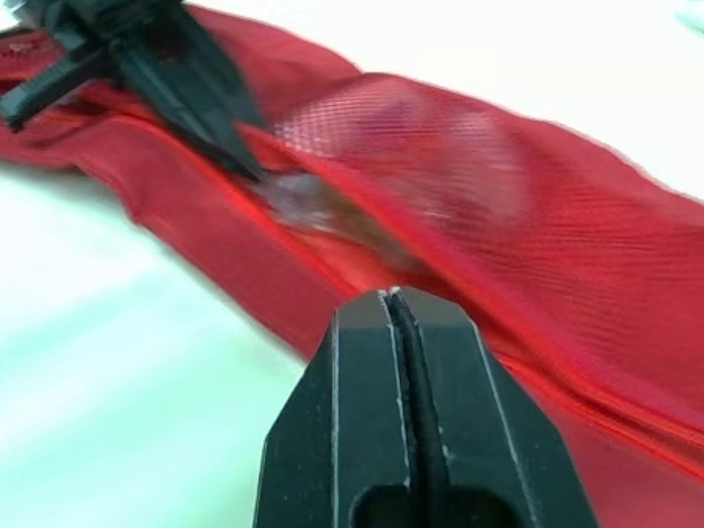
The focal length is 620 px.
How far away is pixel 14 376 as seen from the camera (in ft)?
0.535

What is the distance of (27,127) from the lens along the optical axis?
0.229 meters

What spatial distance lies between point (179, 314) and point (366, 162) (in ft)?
0.270

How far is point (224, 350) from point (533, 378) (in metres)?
0.087

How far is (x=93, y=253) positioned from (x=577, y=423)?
0.157m

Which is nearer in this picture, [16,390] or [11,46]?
[16,390]

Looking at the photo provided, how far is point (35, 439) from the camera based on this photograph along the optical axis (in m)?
0.150

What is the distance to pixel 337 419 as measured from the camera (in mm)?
64

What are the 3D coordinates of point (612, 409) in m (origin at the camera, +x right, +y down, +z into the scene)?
(0.065, 0.037, 0.156)

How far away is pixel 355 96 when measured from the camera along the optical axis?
23.7 centimetres

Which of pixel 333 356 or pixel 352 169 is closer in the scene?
pixel 333 356

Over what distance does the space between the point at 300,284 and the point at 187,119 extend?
0.242ft

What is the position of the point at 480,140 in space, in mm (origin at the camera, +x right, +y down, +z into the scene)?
(47, -46, 228)

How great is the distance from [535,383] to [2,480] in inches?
5.33

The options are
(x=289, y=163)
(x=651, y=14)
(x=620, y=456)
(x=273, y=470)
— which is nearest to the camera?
(x=273, y=470)

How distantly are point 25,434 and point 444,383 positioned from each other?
128 mm

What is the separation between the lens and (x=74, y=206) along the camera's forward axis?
0.219 m

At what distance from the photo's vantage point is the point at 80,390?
162 millimetres

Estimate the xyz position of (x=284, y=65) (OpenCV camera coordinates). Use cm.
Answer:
(-2.9, -8.5, 26.3)

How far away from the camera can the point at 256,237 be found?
7.86 inches

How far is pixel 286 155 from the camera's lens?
8.18 inches

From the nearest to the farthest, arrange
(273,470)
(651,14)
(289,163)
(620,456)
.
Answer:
(273,470)
(620,456)
(289,163)
(651,14)
